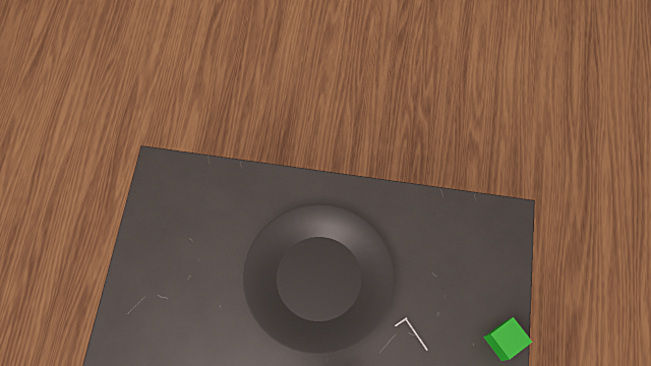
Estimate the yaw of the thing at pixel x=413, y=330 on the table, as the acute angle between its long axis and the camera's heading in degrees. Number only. 34
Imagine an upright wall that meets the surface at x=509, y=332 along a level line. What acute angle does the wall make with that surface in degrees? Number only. 90
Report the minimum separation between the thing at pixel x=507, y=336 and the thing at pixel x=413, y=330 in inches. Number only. 2.9
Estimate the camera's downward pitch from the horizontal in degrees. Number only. 71
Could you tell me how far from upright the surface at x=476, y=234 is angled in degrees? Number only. 90
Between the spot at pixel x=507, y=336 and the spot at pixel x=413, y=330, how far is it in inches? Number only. 4.5
